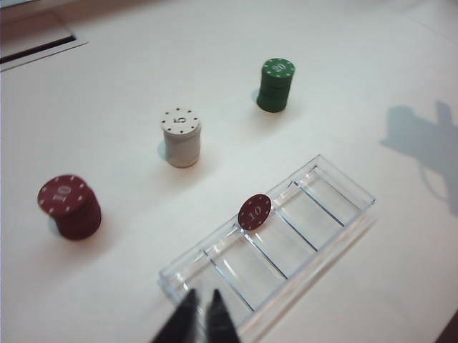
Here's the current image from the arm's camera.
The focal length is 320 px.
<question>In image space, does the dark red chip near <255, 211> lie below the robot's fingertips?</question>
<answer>No.</answer>
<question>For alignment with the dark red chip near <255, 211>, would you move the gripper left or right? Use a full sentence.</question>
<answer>To grasp the dark red chip near <255, 211>, the jaws have to slide right.</answer>
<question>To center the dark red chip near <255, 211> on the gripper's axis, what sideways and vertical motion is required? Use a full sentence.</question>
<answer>It's 0.03 metres to the right and 0.10 metres down in the gripper's frame.</answer>
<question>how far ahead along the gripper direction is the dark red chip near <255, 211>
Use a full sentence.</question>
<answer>The remaining forward travel before the fingers are even with the dark red chip near <255, 211> is 0.19 metres.</answer>
